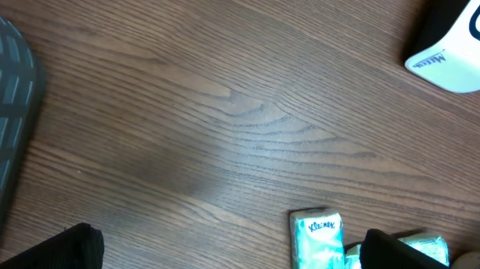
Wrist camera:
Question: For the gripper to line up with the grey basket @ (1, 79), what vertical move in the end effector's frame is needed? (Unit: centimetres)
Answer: up by 3.1 centimeters

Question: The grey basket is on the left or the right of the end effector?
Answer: left

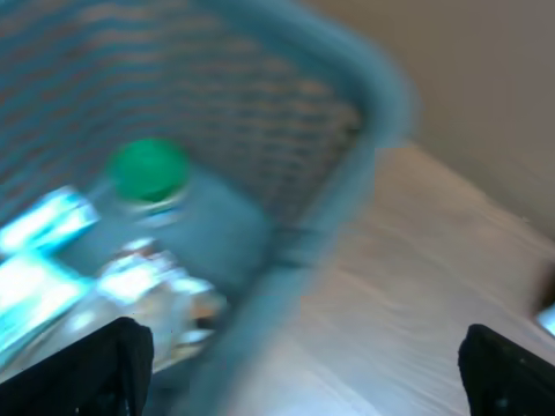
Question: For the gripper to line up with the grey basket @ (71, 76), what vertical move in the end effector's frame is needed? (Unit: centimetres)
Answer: up by 3.2 centimeters

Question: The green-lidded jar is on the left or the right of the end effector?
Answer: left

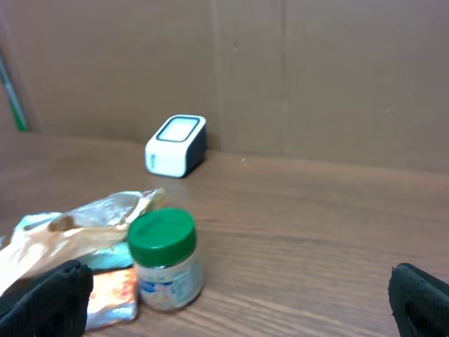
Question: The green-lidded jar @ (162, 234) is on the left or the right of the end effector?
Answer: left

